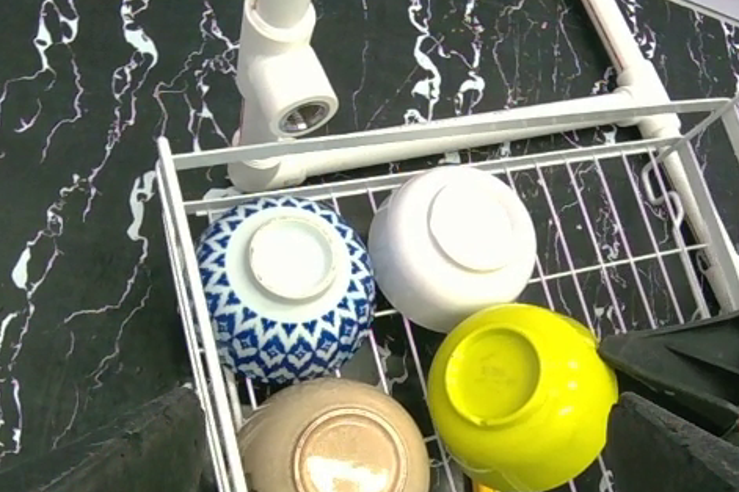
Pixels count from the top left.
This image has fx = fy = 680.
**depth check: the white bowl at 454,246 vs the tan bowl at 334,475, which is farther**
The white bowl.

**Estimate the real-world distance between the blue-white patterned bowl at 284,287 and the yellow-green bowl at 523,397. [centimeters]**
13.9 centimeters.

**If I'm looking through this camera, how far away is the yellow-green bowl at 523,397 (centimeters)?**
35.8 centimeters.

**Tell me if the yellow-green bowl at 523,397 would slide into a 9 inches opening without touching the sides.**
Yes.

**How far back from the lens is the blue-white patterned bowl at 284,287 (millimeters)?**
361 millimeters.

